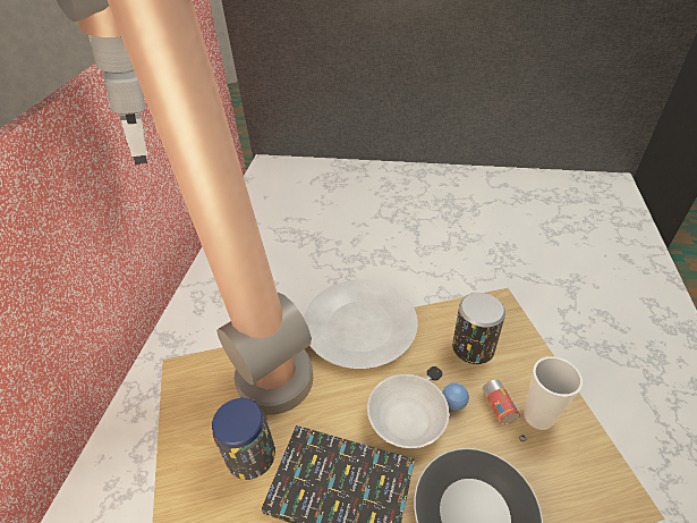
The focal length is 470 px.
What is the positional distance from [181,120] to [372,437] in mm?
528

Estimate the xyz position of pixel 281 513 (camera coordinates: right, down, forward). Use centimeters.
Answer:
(-9.1, 34.1, 64.0)

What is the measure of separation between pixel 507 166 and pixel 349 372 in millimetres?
765

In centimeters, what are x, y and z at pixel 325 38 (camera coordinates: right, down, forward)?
(-5.4, -53.0, 112.3)

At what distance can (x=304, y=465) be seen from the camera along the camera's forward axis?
687 mm

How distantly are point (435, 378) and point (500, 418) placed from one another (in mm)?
121

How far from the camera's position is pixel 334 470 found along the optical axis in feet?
2.232

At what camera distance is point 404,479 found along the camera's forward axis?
668 mm

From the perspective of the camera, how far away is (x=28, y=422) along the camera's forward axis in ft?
2.264

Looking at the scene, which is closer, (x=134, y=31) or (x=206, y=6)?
(x=134, y=31)

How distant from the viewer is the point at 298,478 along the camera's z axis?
2.212ft

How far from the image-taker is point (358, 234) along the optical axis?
3.591 ft

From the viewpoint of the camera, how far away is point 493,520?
638 mm

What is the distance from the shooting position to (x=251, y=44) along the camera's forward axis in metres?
1.163

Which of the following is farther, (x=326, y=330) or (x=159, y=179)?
(x=159, y=179)

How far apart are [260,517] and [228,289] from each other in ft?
1.051
